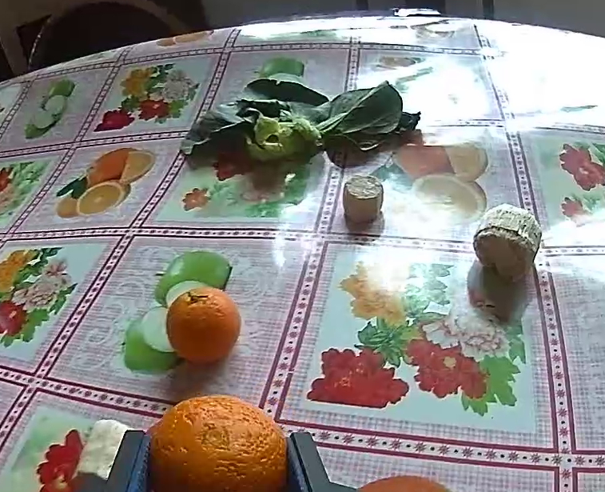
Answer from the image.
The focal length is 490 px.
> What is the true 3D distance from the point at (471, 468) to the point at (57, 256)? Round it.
approx. 11 in
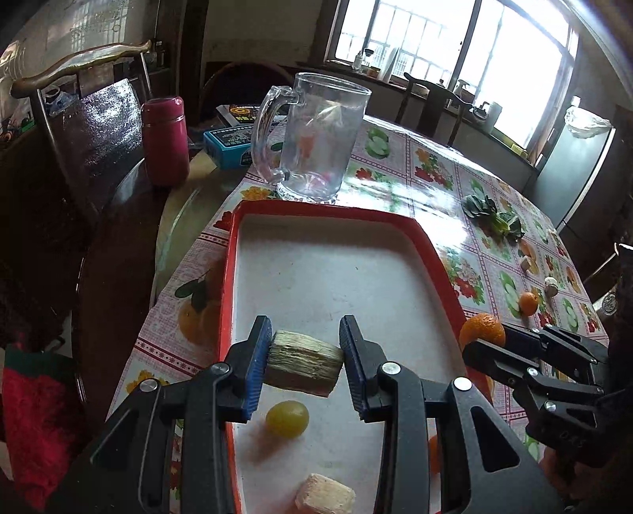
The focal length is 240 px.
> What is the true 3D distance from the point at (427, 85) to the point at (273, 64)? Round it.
approx. 38 in
